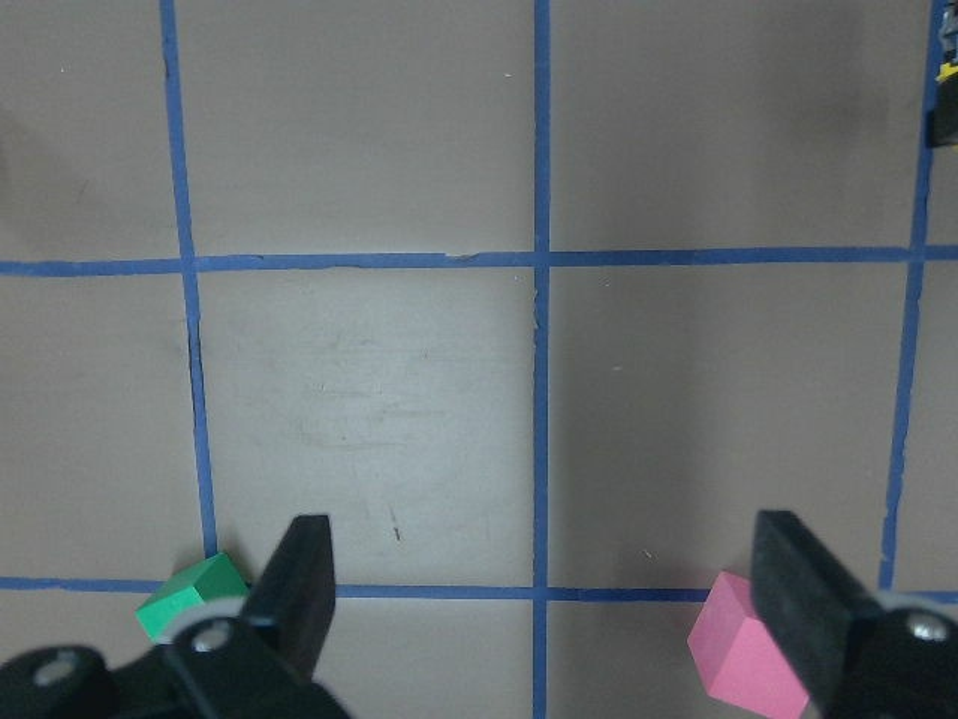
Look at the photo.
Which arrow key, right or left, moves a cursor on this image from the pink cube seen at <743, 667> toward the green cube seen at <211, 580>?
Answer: left
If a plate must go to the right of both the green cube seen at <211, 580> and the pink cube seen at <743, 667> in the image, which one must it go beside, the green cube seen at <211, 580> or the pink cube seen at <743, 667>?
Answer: the pink cube
